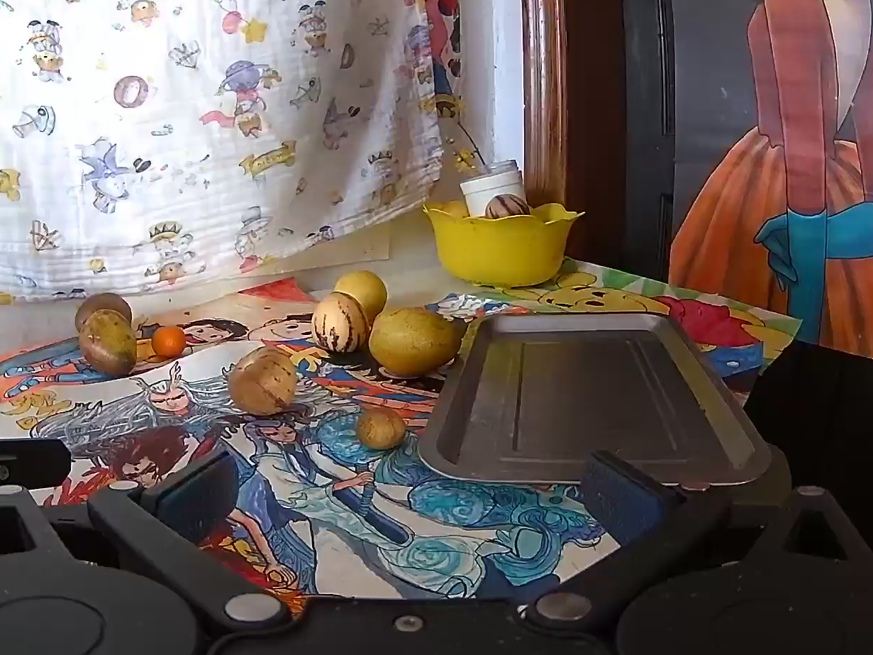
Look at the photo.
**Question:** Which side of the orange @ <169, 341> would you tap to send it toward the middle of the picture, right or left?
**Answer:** left

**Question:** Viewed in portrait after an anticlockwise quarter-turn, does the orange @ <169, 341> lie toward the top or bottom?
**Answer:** bottom

